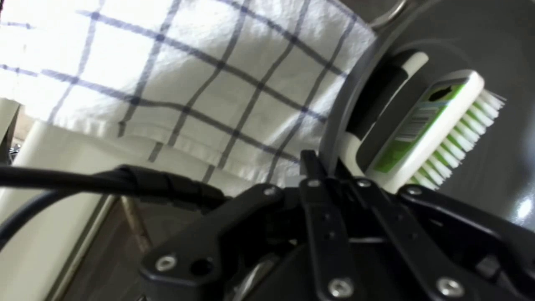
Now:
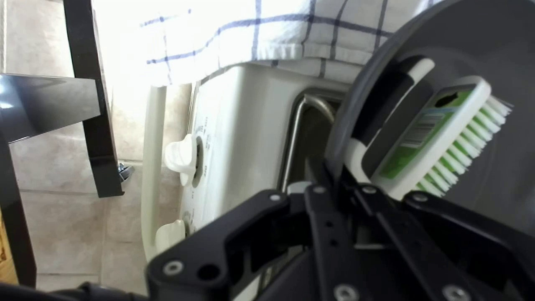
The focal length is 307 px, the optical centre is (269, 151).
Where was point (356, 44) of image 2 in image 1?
[203, 139]
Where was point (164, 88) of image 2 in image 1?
[13, 99]
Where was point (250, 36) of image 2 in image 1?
[60, 93]
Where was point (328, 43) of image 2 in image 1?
[169, 128]
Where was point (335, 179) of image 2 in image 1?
on the gripper
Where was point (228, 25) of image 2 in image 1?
[46, 70]
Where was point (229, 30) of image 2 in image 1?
[44, 77]
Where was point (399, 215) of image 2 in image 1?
on the gripper
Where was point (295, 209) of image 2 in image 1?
on the gripper
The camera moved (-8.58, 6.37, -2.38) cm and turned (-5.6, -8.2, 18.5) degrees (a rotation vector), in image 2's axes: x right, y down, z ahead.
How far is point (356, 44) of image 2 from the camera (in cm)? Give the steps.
Same point in image 1: (203, 139)
Lens distortion: small
Corrected for the turn = (203, 139) rotated by (5.6, 8.2, -18.5) degrees = (242, 124)
Disparity in x = 242 - 356 = -114 px
Pixels from centre = 242 - 269 = -27 px
Depth = (focal length × move right - pixels from centre × move ahead) / disparity = (307 × (-8.58) - (-27) × (-2.38)) / (-114) = (-2634.06 - 64.26) / (-114) = -2698.32 / (-114) = 23.7 cm
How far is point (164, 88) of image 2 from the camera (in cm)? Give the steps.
Same point in image 1: (13, 99)
Lens distortion: small
Corrected for the turn = (13, 99) rotated by (5.6, 8.2, -18.5) degrees = (71, 145)
Disparity in x = 71 - 164 = -93 px
Pixels from centre = 71 - 269 = -198 px
Depth = (focal length × move right - pixels from centre × move ahead) / disparity = (307 × (-8.58) - (-198) × (-2.38)) / (-93) = (-2634.06 - 471.24) / (-93) = -3105.3 / (-93) = 33.4 cm
